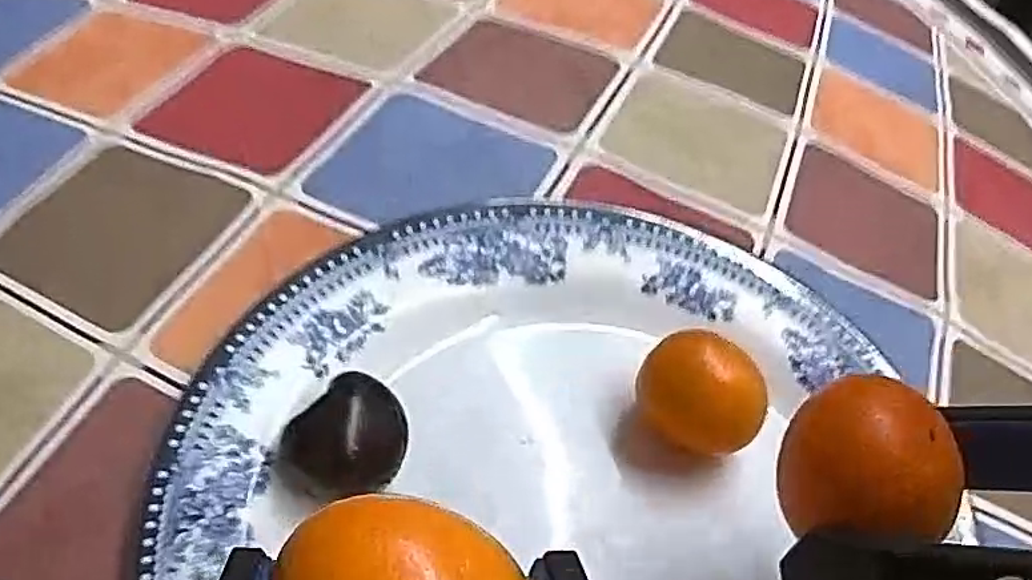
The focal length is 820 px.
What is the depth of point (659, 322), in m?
0.228
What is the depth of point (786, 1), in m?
0.382
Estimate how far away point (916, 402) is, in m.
0.131
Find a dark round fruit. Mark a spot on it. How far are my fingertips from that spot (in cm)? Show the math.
Where the fingertips would meet: pixel (400, 579), depth ~ 13.1 cm
Dark round fruit: pixel (348, 443), depth ~ 18.1 cm
Forward = object depth - fingertip depth = 18.1 - 13.1 = 5.0 cm
Right of the fingertips ~ -1.2 cm
Down from the fingertips ~ -1.8 cm
Total distance = sqrt(forward**2 + right**2 + down**2) = sqrt(5.0**2 + (-1.2)**2 + (-1.8)**2) = 5.4 cm
